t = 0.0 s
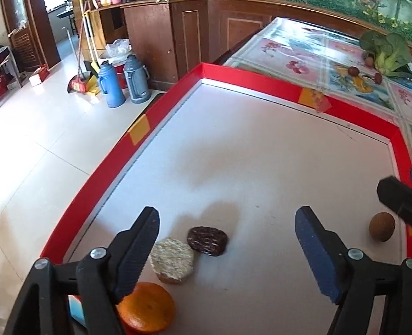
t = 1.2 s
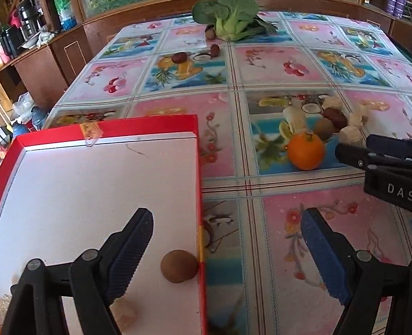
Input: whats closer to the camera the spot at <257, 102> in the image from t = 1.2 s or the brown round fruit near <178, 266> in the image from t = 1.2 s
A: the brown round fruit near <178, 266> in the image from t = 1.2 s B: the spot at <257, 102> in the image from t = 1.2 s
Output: A
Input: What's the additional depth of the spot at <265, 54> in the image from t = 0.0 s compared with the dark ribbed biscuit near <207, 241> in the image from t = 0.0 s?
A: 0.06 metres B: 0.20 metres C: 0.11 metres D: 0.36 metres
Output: B
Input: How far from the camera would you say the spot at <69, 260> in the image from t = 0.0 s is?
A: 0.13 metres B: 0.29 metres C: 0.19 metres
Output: A
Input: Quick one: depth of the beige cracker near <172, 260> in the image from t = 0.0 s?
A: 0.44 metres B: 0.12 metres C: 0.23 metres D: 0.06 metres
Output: B
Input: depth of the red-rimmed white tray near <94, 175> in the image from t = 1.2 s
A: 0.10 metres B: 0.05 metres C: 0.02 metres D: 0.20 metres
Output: D
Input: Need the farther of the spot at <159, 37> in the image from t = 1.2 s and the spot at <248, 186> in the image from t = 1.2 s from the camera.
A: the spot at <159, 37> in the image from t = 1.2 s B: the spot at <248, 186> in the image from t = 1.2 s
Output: A
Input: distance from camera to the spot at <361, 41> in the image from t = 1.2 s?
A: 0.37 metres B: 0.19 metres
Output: A
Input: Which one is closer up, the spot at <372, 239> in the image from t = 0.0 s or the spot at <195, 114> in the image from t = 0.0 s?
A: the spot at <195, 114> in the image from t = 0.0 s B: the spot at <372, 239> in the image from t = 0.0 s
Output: B
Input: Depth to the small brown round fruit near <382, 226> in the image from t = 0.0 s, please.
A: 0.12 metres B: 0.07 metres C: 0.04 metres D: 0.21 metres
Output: A
